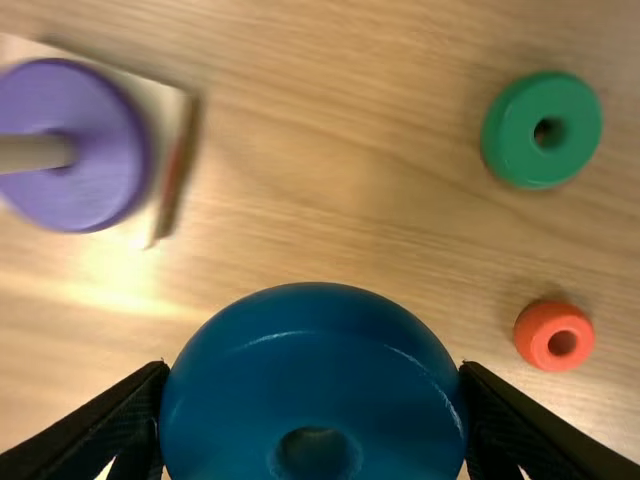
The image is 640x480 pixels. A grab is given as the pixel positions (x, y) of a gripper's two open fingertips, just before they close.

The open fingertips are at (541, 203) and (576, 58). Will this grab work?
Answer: Yes

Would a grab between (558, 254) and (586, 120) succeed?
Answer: No

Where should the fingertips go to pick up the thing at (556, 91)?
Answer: [[520, 204], [544, 51]]

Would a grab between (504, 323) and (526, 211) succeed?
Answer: No

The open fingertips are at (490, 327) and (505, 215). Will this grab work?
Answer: No

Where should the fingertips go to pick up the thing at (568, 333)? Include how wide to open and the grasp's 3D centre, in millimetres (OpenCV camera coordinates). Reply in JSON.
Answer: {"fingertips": [[507, 365], [585, 292]], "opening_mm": 65, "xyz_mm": [143, 55, 238]}

